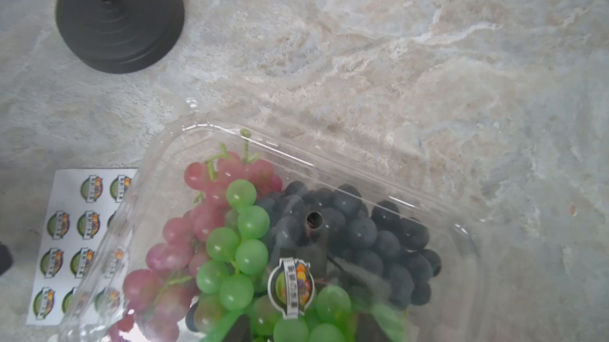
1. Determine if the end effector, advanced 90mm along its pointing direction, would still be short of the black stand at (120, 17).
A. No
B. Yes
B
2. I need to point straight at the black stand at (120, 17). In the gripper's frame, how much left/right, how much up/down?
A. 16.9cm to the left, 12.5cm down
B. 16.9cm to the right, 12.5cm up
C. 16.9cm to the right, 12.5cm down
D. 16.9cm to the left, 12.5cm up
D
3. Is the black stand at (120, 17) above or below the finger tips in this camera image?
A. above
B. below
A
